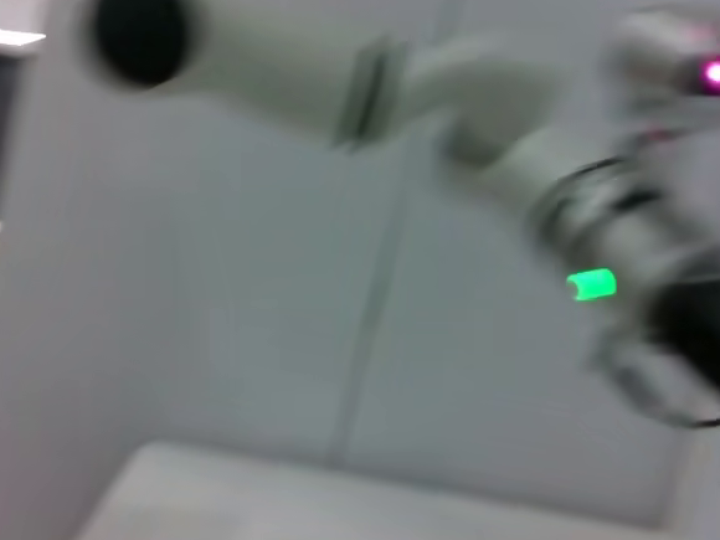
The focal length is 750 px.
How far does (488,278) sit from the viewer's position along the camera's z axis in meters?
0.766

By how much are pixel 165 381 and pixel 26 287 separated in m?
0.158

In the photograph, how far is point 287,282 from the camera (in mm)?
740

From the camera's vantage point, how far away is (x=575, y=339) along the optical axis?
78.3 centimetres

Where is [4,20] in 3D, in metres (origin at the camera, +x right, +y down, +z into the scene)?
(-1.166, -0.819, 2.514)

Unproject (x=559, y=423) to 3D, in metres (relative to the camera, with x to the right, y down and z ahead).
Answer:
(0.210, 0.163, 0.792)

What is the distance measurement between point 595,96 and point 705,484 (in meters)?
0.409

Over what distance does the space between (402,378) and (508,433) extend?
12.9 cm

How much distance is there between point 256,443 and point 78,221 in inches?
10.82

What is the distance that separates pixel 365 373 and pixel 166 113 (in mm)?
317

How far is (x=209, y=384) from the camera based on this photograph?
74.2 cm

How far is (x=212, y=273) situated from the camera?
73.1cm

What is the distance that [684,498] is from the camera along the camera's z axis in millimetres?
786

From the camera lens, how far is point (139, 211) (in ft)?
2.373

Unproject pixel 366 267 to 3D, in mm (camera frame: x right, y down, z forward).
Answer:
(7, -2, 748)

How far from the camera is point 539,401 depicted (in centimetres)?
78.7

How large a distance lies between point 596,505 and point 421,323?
0.274m

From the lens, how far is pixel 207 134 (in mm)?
721
